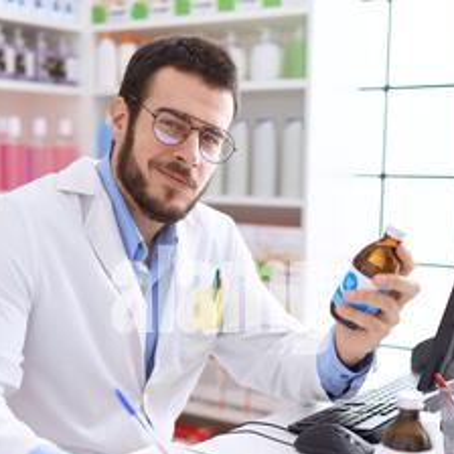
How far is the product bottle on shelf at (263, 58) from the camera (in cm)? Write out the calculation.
Edges: (266, 29), (264, 81)
True size ≈ 18.6 cm
Size in pixels = √((266 - 264)² + (81 - 29)²) = 52 px
Focal length ≈ 830 px
Depth = focal length × true size / size in pixels = 830 × 18.6 / 52 = 296.9 cm
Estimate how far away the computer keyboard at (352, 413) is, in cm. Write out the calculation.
Edges: (290, 431), (415, 378)
True size ≈ 26.2 cm
Size in pixels = √((415 - 290)² + (431 - 378)²) = 136 px
Depth = focal length × true size / size in pixels = 830 × 26.2 / 136 = 159.9 cm
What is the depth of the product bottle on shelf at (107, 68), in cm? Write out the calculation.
Edges: (107, 37), (108, 91)
True size ≈ 21.6 cm
Size in pixels = √((108 - 107)² + (91 - 37)²) = 54 px
Depth = focal length × true size / size in pixels = 830 × 21.6 / 54 = 332.0 cm
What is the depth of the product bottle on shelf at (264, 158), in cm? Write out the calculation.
Edges: (264, 119), (264, 197)
True size ≈ 28.6 cm
Size in pixels = 197 - 119 = 78 px
Depth = focal length × true size / size in pixels = 830 × 28.6 / 78 = 304.3 cm
